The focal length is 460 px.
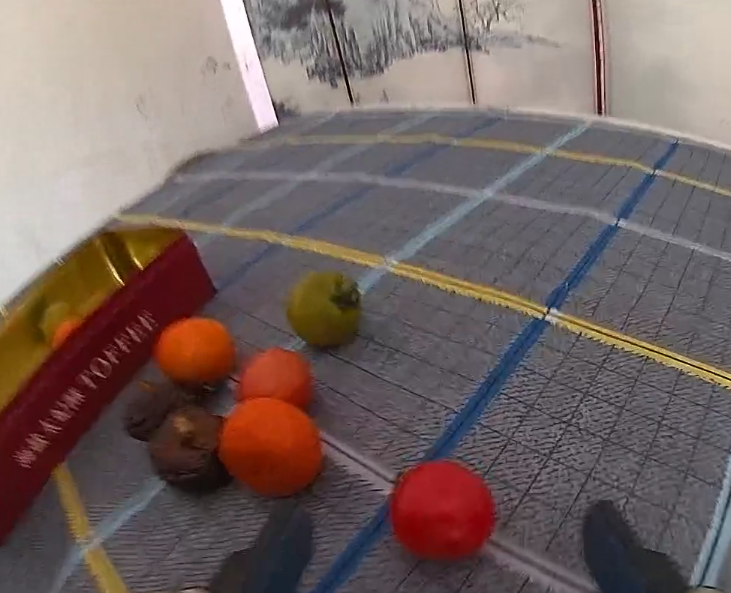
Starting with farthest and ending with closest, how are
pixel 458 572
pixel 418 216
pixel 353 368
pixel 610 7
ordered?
pixel 610 7
pixel 418 216
pixel 353 368
pixel 458 572

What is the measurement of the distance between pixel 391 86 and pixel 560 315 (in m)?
1.342

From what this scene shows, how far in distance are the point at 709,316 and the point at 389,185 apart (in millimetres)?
272

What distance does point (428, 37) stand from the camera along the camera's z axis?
1157 mm

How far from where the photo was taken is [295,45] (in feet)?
5.027

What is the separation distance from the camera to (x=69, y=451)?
0.727ft

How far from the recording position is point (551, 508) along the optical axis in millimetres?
129

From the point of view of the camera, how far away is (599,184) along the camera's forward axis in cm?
31.3

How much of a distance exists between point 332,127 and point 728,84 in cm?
64.2

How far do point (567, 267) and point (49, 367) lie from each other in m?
0.291

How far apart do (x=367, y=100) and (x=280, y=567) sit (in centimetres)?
155.9

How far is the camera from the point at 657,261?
0.724 ft

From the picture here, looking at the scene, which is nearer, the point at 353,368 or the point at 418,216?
the point at 353,368

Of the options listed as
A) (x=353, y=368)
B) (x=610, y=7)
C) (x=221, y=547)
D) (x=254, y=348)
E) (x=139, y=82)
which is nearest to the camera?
(x=221, y=547)

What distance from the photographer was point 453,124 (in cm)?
51.1

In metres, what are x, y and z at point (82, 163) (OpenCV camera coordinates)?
(-1.080, -0.548, 1.474)

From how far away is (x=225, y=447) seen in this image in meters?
0.152

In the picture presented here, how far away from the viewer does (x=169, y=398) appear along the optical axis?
0.193 m

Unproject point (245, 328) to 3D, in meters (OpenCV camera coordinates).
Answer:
(-0.070, 0.017, 0.263)

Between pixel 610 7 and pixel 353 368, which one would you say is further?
pixel 610 7

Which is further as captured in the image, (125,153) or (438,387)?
(125,153)

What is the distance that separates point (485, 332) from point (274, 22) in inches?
69.24

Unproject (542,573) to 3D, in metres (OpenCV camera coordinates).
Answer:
(0.052, 0.082, 0.113)
